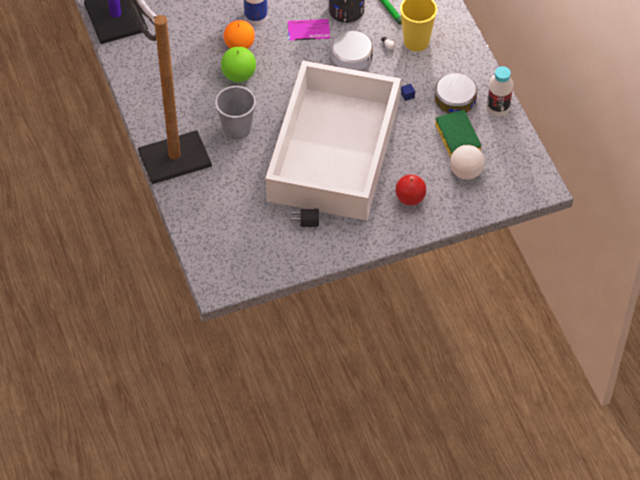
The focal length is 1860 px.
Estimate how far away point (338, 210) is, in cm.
357.0
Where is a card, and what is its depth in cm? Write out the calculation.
Location: (308, 29)
Edge pixels: (288, 30), (329, 28)
Apparent size = sqrt((329 - 288)^2 + (30 - 28)^2) = 41 px
Actual size ≈ 8.5 cm
Distance = focal length * actual size / apparent size = 1860 * 8.5 / 41 = 385.6 cm
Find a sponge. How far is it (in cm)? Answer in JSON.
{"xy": [456, 131], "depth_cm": 366.9}
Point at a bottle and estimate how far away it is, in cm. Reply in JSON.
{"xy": [500, 92], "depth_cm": 365.9}
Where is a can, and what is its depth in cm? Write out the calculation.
Location: (352, 50)
Edge pixels: (331, 51), (372, 51)
Apparent size = 372 - 331 = 41 px
Actual size ≈ 8.3 cm
Distance = focal length * actual size / apparent size = 1860 * 8.3 / 41 = 376.5 cm
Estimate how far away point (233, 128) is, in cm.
364.9
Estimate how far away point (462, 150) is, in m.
3.592
